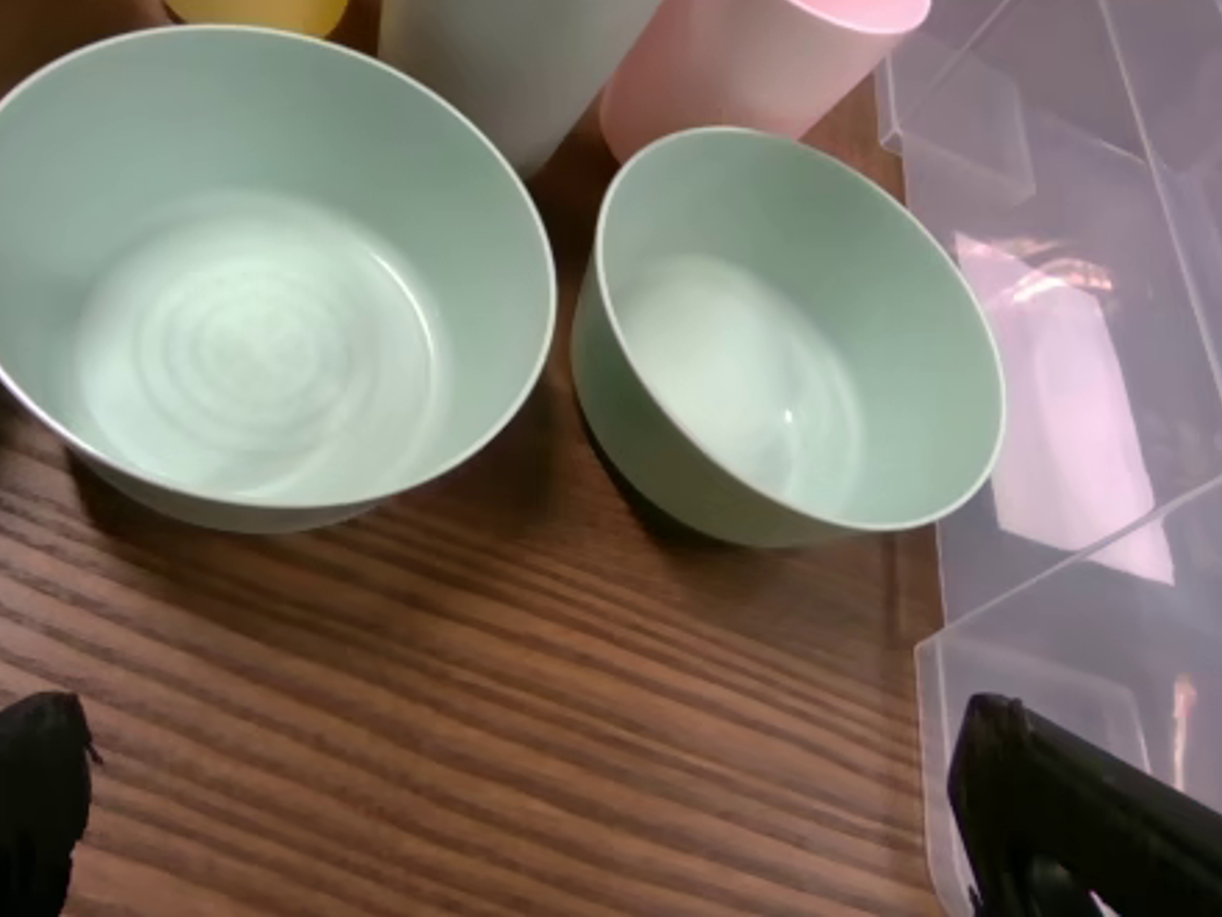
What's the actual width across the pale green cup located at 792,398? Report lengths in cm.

11.2 cm.

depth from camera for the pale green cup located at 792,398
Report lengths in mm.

269 mm.

